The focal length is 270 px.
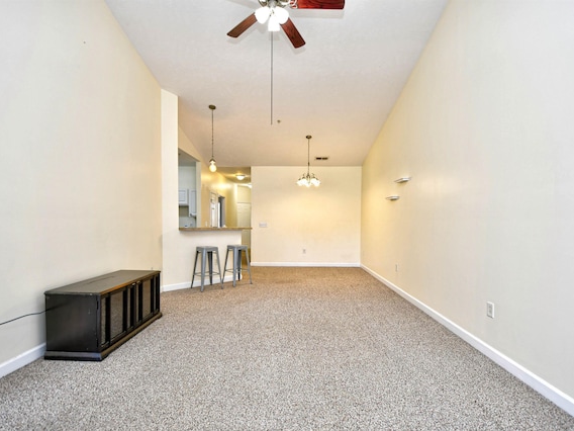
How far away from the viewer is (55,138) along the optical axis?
2.26 m

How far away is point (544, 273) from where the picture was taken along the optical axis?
1.67m

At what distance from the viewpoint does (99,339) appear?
211 cm

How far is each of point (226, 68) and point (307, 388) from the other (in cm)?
403

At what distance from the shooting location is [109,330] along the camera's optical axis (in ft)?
7.30

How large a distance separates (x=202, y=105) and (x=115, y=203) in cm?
245

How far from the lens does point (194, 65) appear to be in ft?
12.6

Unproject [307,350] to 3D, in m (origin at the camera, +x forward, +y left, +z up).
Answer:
(2.26, -0.18, -1.14)

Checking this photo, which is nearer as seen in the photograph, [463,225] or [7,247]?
[7,247]

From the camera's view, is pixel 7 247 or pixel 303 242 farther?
pixel 303 242

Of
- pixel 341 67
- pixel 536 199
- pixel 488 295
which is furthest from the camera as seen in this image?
pixel 341 67

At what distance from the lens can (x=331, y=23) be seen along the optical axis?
3.20m

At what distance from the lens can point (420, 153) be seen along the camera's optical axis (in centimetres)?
342

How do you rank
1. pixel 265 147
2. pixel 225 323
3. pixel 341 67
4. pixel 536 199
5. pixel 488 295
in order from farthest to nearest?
pixel 265 147 > pixel 341 67 > pixel 225 323 > pixel 488 295 > pixel 536 199

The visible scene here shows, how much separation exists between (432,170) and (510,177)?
123 centimetres

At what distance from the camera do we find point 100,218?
282 centimetres

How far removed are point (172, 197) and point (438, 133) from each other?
12.6 feet

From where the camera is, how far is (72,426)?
1400 mm

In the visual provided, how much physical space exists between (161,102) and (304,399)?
4462 millimetres

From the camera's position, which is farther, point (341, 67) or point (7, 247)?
point (341, 67)

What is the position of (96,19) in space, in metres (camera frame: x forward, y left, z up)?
(2.79, 1.95, 2.01)

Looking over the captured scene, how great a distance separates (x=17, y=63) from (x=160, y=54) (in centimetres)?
203

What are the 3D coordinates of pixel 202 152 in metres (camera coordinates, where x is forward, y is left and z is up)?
(6.33, 1.97, 1.48)
